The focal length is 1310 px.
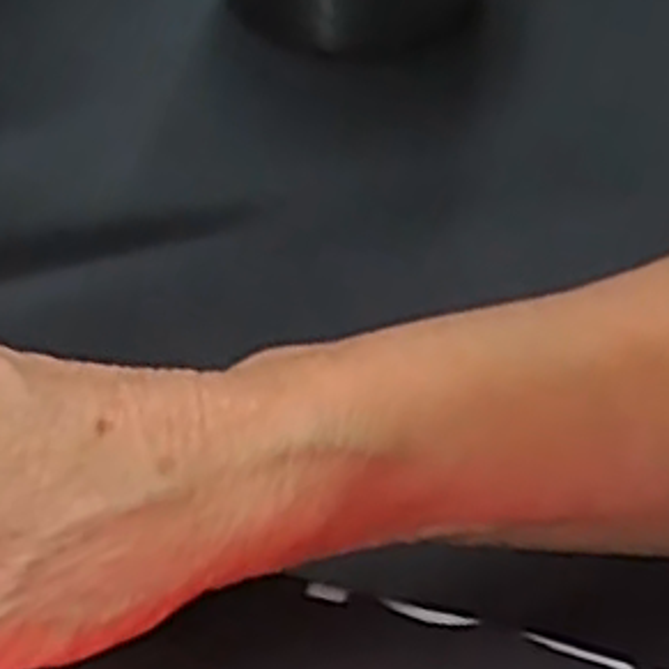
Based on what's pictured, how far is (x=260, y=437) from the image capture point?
9.27 inches

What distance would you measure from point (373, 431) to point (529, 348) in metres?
0.038

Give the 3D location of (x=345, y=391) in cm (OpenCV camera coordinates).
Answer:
(0.2, 1.1, 24.3)

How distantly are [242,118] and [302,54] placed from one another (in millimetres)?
36

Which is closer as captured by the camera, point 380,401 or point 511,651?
point 380,401

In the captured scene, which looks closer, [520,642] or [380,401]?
[380,401]

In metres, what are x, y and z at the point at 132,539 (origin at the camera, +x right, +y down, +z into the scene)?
(-0.035, 0.035, 0.224)

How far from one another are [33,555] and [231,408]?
4.3 centimetres

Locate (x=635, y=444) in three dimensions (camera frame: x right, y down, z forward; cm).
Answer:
(6.0, 2.2, 26.1)

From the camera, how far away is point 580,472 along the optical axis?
261 mm

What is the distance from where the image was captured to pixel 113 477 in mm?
225

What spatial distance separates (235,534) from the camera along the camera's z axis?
9.17 inches

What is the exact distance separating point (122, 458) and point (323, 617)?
6.6cm

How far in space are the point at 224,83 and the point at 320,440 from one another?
242 millimetres

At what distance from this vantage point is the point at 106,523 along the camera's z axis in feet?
0.732

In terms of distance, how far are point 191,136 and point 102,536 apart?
23.7 cm

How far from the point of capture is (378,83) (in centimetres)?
46.1

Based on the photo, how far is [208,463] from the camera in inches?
9.10

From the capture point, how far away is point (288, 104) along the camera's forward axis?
1.474 feet

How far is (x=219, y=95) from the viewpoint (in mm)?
448
